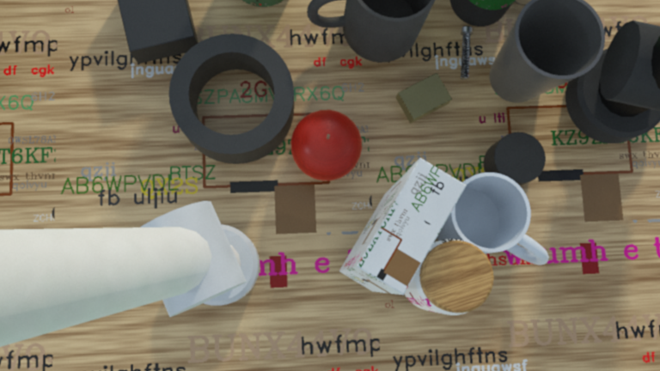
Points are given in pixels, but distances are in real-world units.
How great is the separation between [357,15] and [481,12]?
132 mm

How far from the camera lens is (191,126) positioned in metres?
0.567

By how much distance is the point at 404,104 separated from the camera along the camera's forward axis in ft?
2.012

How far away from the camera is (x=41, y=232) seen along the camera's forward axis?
25.0 centimetres

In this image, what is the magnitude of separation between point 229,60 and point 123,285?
35.2 centimetres

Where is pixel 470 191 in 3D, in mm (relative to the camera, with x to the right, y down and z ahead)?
(134, 5, 616)

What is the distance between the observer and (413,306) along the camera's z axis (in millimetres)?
601

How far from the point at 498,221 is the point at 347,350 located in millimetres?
187

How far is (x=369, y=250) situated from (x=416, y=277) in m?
0.109

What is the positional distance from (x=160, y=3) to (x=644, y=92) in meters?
0.428

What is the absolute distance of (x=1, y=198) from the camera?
0.597m

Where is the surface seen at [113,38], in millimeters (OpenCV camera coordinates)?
(-211, -143, 625)

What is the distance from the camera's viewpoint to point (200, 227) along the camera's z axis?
40.7cm

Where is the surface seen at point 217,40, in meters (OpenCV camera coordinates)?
(-0.101, -0.130, 0.580)

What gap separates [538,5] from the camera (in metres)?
0.548

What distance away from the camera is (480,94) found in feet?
2.083

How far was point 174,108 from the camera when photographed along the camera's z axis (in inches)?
22.40

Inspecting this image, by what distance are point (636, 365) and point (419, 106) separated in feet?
1.039
